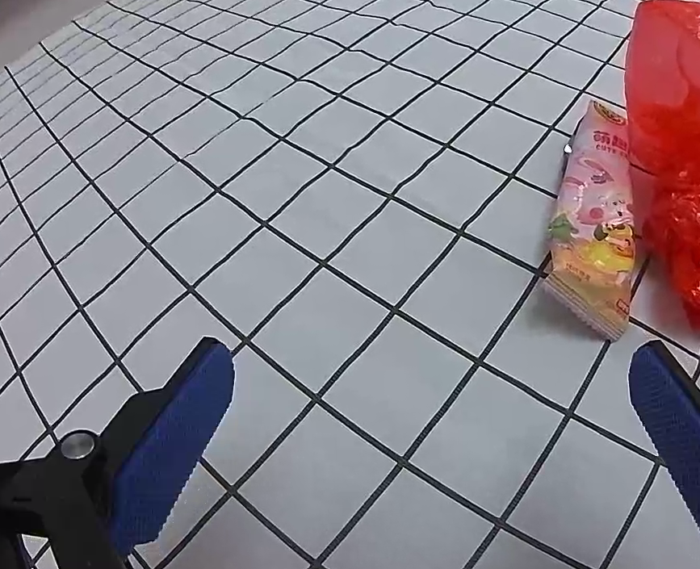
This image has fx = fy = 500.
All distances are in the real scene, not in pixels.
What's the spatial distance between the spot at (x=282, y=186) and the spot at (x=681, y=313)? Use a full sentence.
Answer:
Measured in 3D, the distance from the spot at (x=282, y=186) to the spot at (x=681, y=313) is 194mm.
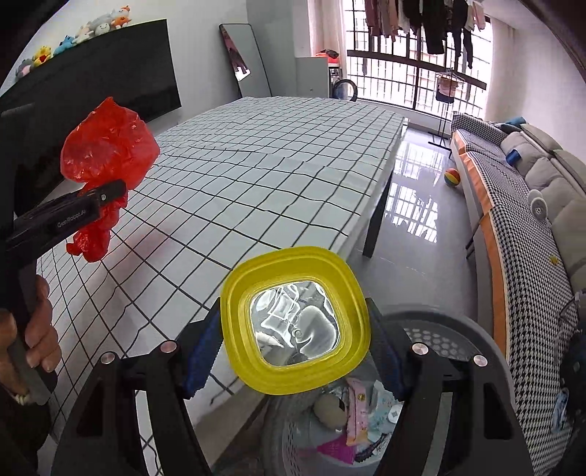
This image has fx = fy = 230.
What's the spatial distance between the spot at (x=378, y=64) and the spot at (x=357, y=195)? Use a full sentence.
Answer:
Measured in 3D, the distance from the spot at (x=378, y=64) to the spot at (x=357, y=195) is 3789mm.
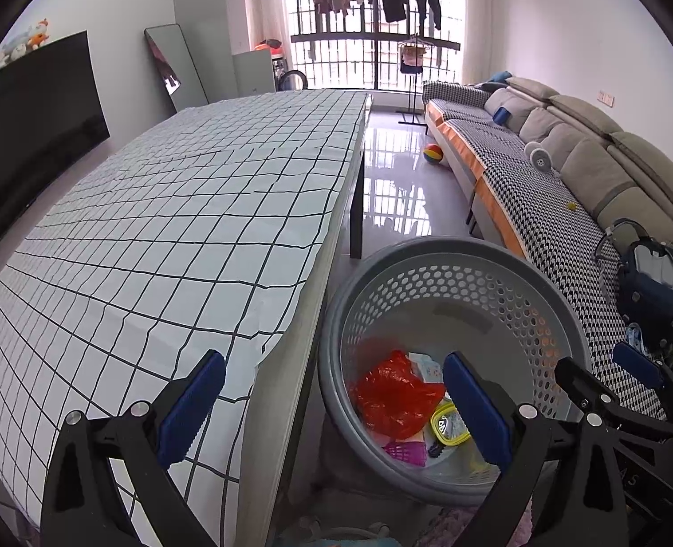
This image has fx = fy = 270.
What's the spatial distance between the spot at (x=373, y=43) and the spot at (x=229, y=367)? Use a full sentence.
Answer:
Measured in 3D, the distance from the spot at (x=373, y=43) to the spot at (x=229, y=367) is 4034mm.
